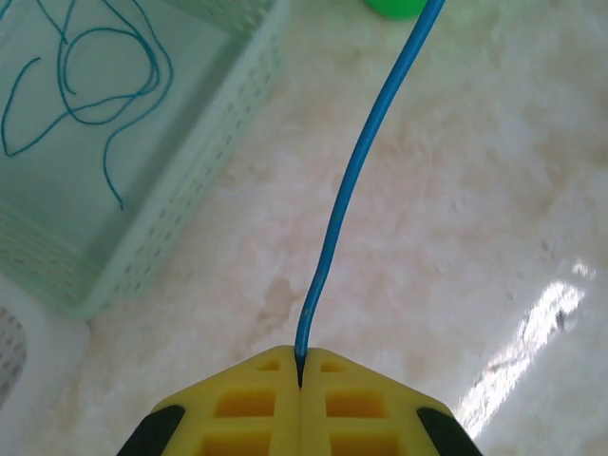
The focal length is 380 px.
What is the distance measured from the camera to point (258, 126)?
1.040ft

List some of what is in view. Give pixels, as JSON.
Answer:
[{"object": "thin blue cable", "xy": [352, 180]}]

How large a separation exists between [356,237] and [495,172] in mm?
121

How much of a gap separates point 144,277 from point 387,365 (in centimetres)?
19.6

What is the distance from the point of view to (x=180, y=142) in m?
0.319

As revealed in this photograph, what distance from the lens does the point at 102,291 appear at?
22.3 cm

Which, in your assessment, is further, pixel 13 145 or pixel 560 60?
pixel 13 145

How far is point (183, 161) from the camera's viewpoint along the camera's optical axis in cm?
23.0

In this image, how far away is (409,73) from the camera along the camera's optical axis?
0.311m

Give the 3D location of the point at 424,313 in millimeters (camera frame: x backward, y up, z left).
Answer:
(-282, -63, -96)

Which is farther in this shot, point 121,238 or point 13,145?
point 13,145

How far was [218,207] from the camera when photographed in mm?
310

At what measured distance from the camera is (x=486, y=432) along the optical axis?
10.48 inches

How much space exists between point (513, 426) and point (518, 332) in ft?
0.218

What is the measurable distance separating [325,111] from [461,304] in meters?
0.188

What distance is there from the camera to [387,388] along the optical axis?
71 mm

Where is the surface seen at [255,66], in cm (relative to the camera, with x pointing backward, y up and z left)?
(-24.0, 10.6, 2.7)

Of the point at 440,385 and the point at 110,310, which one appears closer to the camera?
the point at 440,385
